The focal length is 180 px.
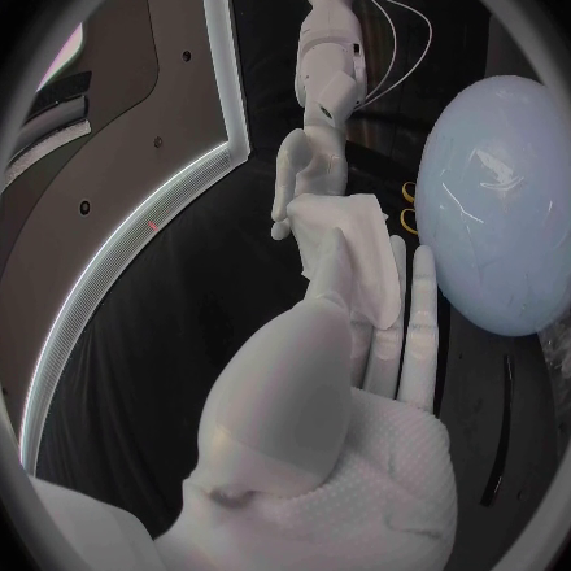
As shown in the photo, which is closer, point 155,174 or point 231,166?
point 155,174

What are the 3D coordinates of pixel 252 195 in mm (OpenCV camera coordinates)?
(-232, -499, 1160)

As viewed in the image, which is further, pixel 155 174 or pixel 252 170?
pixel 252 170

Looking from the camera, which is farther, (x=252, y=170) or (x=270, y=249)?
(x=252, y=170)

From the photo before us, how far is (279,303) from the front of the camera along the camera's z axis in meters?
0.714

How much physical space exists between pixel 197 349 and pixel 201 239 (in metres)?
0.591

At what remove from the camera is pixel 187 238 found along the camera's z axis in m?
1.041

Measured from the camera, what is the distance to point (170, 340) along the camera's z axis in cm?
66.2

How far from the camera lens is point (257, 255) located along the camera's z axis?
87.7cm

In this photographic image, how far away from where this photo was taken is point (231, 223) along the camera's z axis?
3.394 feet

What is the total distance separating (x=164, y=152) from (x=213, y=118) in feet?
1.420

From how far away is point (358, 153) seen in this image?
0.985m

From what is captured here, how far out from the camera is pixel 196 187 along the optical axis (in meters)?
1.239

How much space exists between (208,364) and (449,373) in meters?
0.705

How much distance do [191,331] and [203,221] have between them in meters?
0.676

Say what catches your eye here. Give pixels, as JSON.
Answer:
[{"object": "mask", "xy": [356, 256]}]

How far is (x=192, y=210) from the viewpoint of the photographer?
1193mm

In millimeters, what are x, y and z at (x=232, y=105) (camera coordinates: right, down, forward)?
(-445, -1180, 1147)
